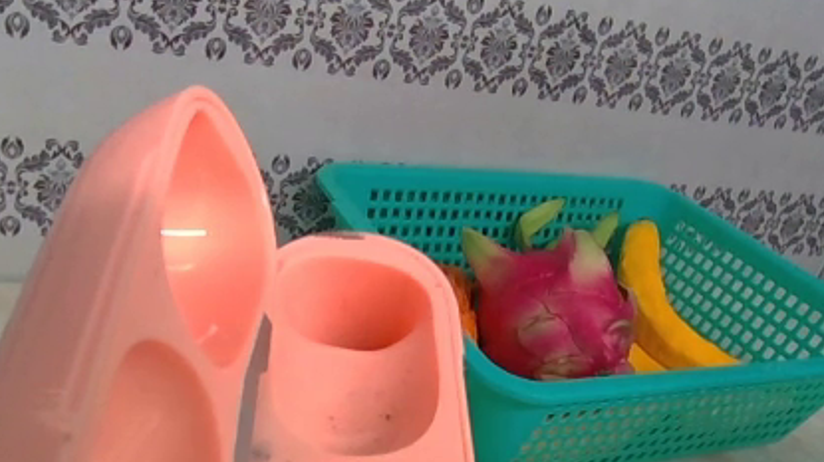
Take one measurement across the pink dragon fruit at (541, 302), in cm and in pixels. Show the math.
True span ≈ 9.5 cm
Opposite edges: (478, 306), (627, 297)
Apparent span = sqrt((627 - 478)^2 + (306 - 297)^2) = 149 px
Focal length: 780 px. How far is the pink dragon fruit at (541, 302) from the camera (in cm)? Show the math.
Distance from the camera = focal length * true span / apparent span = 780 * 9.5 / 149 = 49.7 cm
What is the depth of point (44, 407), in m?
0.050
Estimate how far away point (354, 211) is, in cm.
50.0
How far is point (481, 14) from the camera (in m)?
0.557
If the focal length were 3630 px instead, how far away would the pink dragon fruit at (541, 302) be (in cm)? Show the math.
Distance from the camera = focal length * true span / apparent span = 3630 * 9.5 / 149 = 231.4 cm
